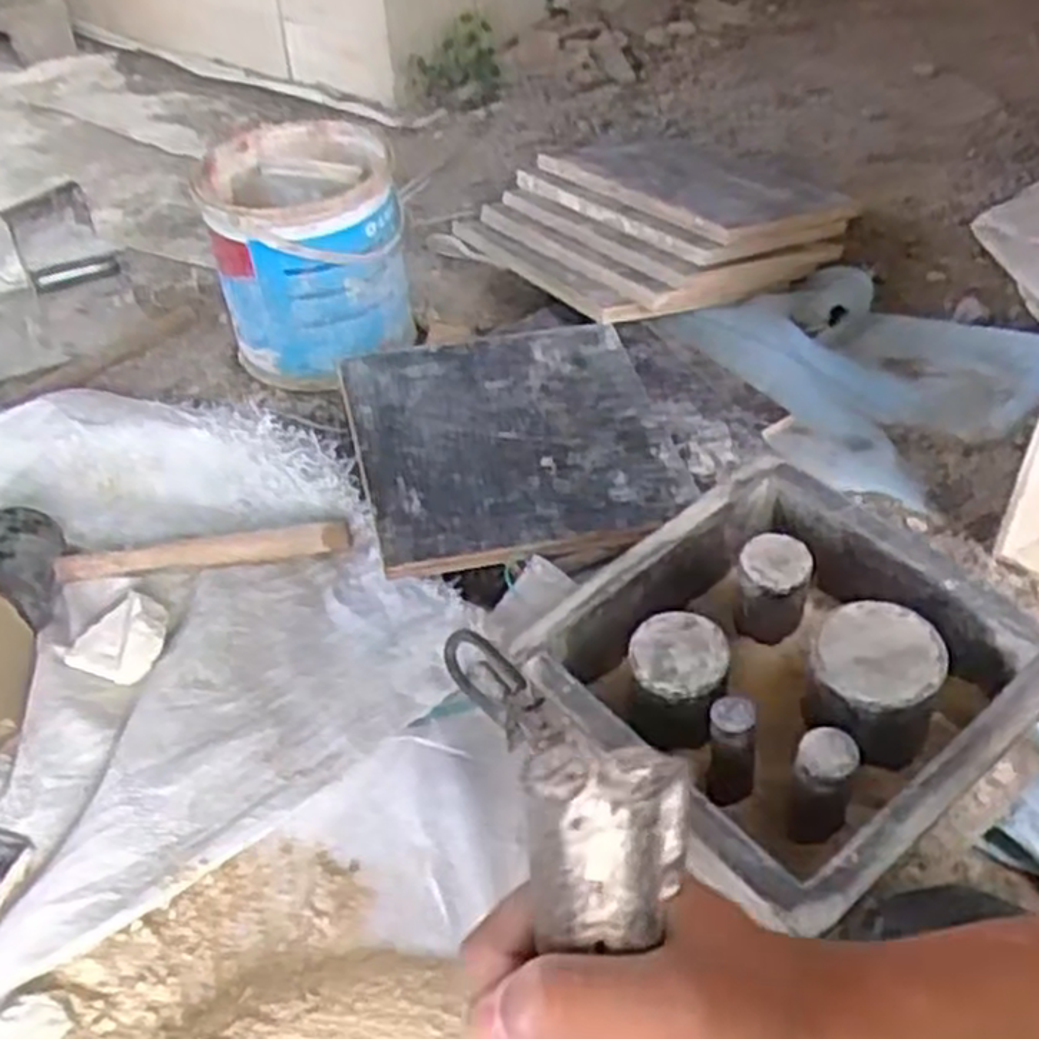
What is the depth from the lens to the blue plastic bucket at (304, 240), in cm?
98.2
